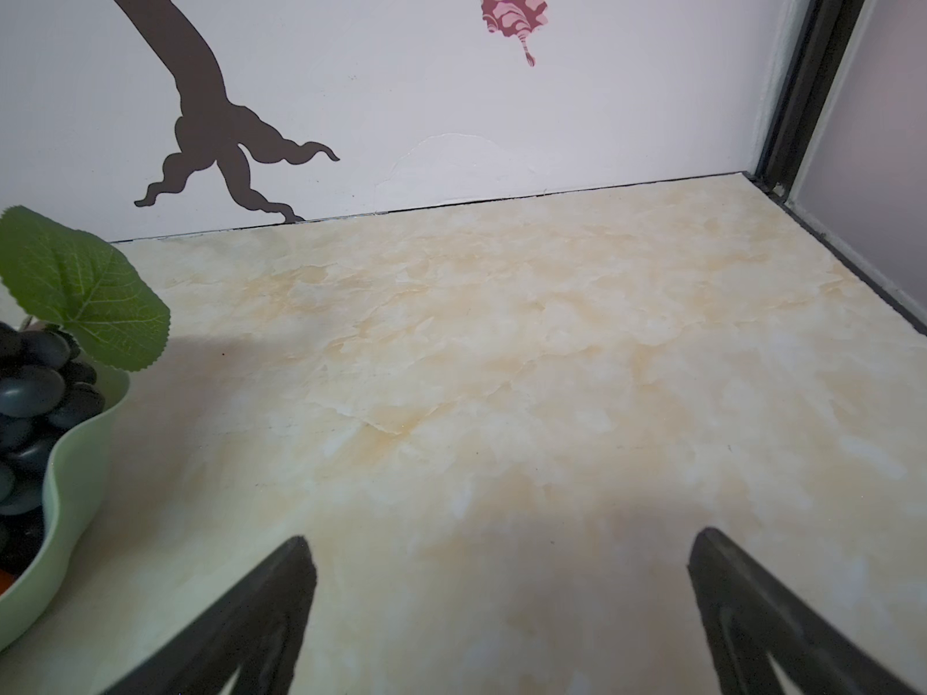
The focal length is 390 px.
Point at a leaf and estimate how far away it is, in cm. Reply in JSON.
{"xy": [82, 288], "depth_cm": 16.7}
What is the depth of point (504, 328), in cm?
27.8
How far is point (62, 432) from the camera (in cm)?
15.9
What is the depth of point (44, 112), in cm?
41.4
